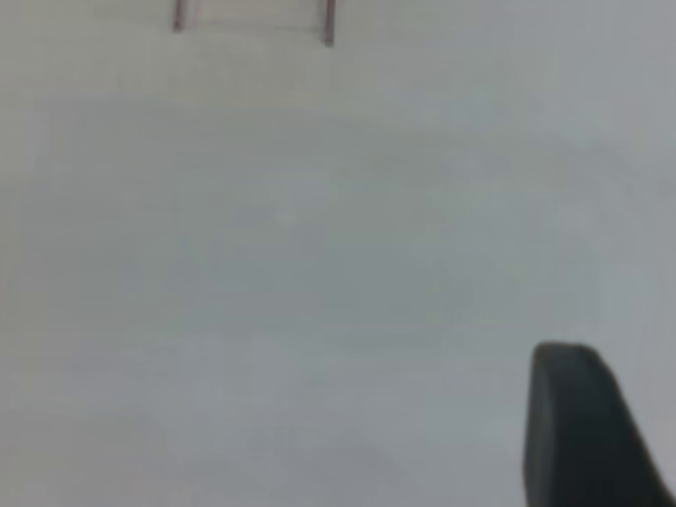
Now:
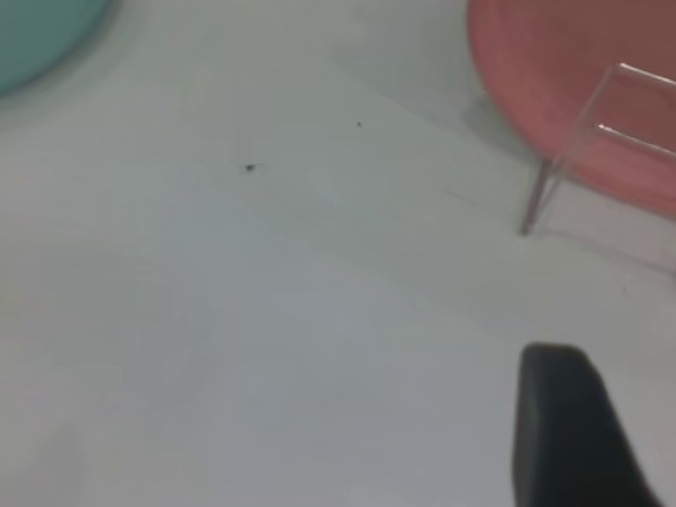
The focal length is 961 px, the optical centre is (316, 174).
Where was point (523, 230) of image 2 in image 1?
[176, 27]
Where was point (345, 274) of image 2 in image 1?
[20, 106]
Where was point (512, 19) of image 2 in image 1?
out of view
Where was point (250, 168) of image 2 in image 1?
out of view
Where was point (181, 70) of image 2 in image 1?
out of view
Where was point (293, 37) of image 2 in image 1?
out of view
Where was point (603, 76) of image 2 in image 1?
out of view
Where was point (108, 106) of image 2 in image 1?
out of view
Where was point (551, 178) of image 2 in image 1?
out of view
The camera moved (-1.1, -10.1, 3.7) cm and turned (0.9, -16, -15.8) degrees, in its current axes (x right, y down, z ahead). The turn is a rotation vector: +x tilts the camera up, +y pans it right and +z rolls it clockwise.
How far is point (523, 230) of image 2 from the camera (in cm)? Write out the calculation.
Same point in image 1: (176, 27)
Lens distortion: small
Corrected for the turn = (176, 27) rotated by (-0.9, 16, 15.8) degrees = (486, 46)
Shift in y = 46 − 230 = -184 px
Pixels from centre = 46 − 174 = -128 px
Depth = (focal length × move down − pixels from centre × move ahead) / shift = (961 × (-10.1) − (-128) × 3.7) / (-184) = (-9706.1 − (-473.6)) / (-184) = -9232.5 / (-184) = 50.2 cm
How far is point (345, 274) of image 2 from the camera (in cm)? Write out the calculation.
Same point in image 1: (20, 106)
Lens distortion: small
Corrected for the turn = (20, 106) rotated by (-0.9, 16, 15.8) degrees = (320, 85)
Shift in y = 85 − 274 = -189 px
Pixels from centre = 85 − 174 = -89 px
Depth = (focal length × move down − pixels from centre × move ahead) / shift = (961 × (-10.1) − (-89) × 3.7) / (-189) = (-9706.1 − (-329.3)) / (-189) = -9376.8 / (-189) = 49.6 cm
